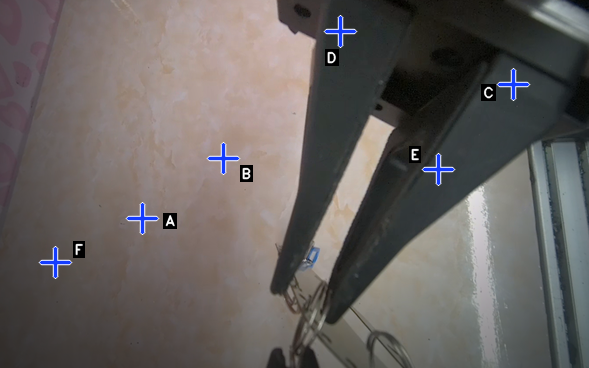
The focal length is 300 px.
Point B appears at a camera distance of 15.5 inches.
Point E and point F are 20.1 inches apart.
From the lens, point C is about 2.6 inches away.
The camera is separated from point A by 15.6 inches.
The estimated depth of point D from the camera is 2.7 inches.
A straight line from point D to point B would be 13.5 inches long.
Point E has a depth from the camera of 2.9 inches.
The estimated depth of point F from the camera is 16.0 inches.
